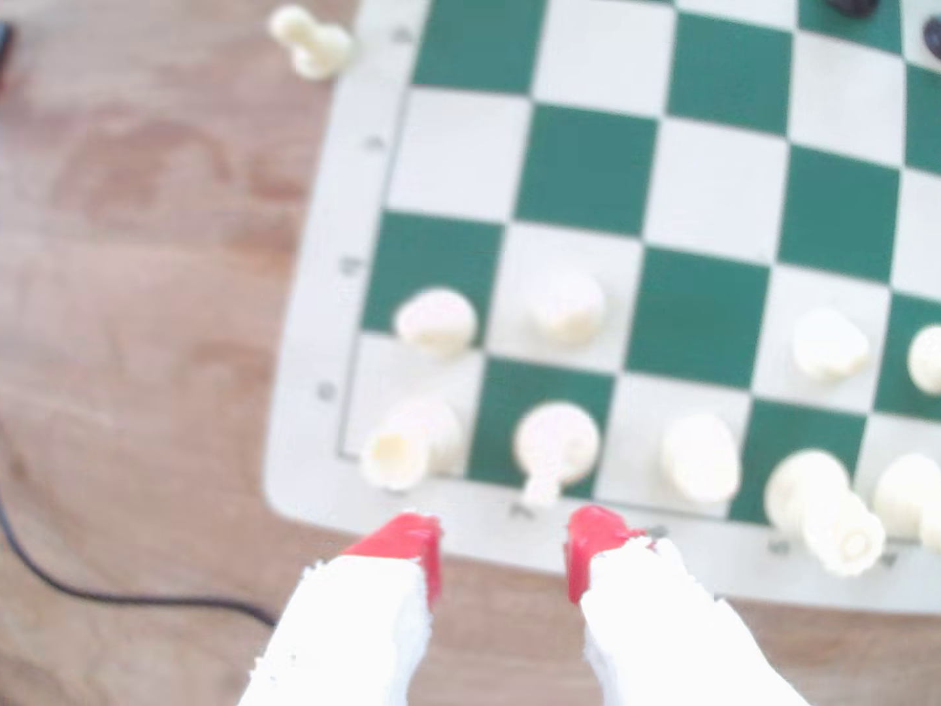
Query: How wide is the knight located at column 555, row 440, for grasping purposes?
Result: 2.2 cm
